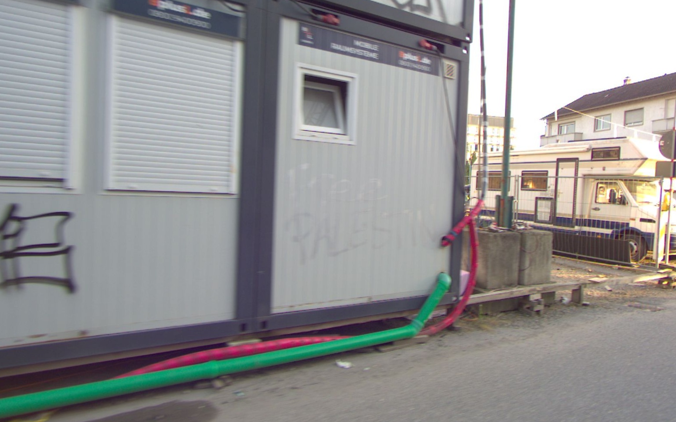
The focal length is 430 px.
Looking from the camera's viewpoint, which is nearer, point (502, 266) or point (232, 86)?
point (232, 86)

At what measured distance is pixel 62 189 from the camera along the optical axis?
288cm

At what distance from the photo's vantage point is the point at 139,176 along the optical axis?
10.2ft

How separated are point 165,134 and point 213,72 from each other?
602mm

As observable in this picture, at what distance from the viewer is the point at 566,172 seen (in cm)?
1183

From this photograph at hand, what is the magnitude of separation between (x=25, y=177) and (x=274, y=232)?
70.3 inches

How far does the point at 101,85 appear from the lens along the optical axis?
9.68 ft

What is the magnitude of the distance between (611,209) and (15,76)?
1226cm

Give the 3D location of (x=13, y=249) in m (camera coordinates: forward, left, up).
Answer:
(2.76, 2.08, -0.23)

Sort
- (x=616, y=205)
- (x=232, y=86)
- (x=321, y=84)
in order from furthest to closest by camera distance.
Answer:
(x=616, y=205) → (x=321, y=84) → (x=232, y=86)

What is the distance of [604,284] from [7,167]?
8319 mm

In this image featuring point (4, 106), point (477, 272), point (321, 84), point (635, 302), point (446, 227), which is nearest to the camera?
point (4, 106)

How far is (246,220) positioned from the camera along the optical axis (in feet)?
11.6

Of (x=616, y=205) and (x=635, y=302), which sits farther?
(x=616, y=205)

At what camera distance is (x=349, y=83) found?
400 cm

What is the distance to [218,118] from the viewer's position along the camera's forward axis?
340 cm

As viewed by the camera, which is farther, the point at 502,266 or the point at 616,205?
the point at 616,205

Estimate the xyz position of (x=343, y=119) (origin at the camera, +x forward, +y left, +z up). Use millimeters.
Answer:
(4011, -49, 831)

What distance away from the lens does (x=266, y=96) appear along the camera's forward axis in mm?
3584

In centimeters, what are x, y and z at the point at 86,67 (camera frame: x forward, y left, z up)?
(291, 171, 94)

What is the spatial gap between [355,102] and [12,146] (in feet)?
8.69

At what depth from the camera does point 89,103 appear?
115 inches

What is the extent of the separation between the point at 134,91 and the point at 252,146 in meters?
0.95
